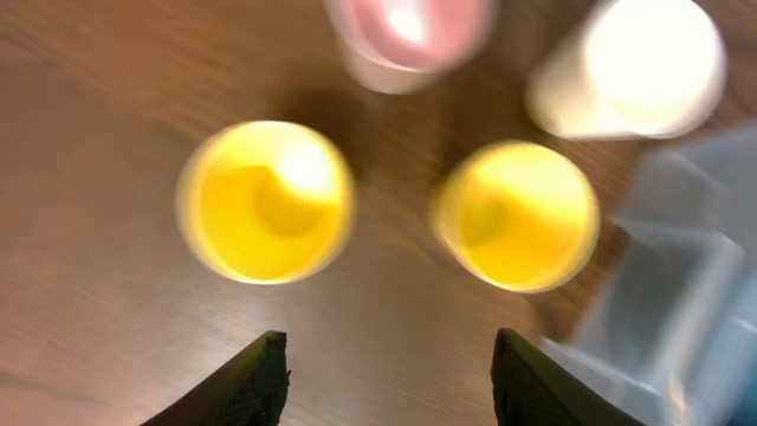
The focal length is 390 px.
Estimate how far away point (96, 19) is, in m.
0.248
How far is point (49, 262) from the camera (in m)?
0.250
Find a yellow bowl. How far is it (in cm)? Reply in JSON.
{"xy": [264, 195], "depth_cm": 26.1}
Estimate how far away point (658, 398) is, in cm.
26.4
